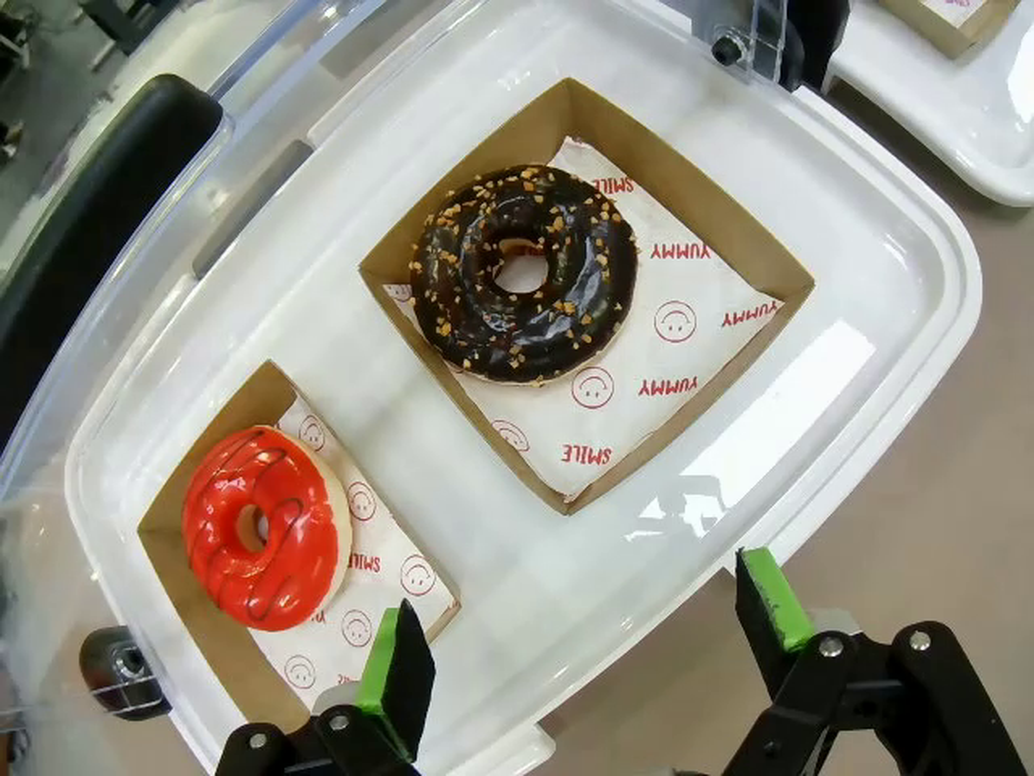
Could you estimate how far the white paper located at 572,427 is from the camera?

Around 23.4 centimeters

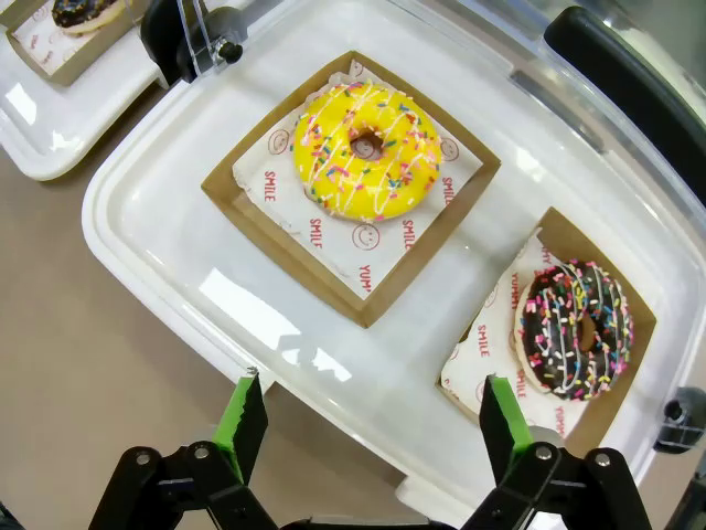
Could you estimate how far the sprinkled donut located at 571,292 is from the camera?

Around 22.4 centimeters

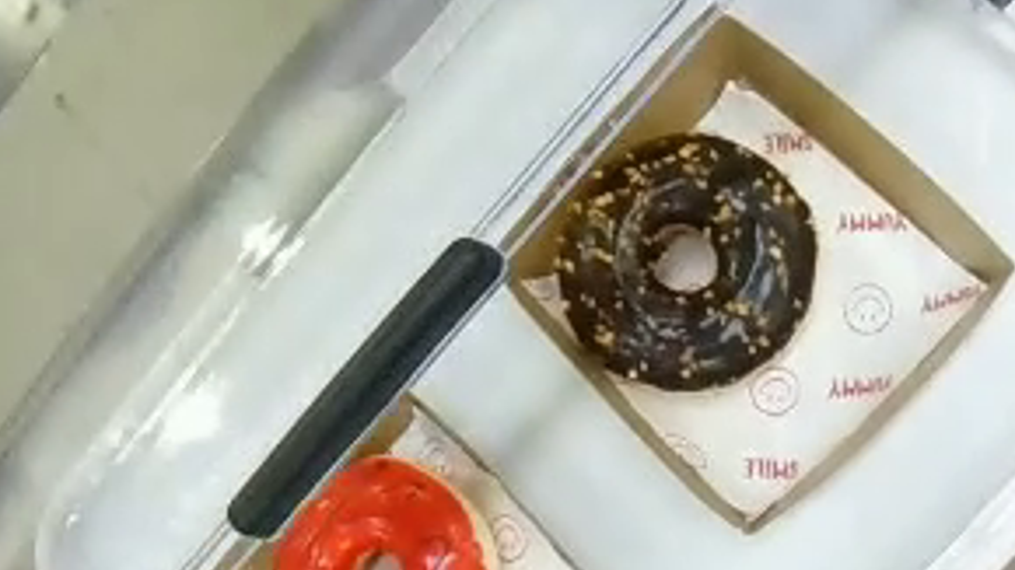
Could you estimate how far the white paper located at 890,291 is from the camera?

Around 42.7 centimeters

